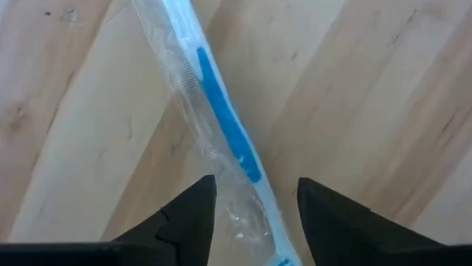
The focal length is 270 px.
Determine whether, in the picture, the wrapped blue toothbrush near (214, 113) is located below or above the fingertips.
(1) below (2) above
(2)

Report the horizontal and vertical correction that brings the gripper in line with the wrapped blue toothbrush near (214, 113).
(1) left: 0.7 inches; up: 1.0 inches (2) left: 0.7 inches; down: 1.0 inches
(1)

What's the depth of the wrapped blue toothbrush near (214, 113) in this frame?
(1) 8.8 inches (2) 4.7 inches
(2)

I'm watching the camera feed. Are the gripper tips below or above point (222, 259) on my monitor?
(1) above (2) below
(1)

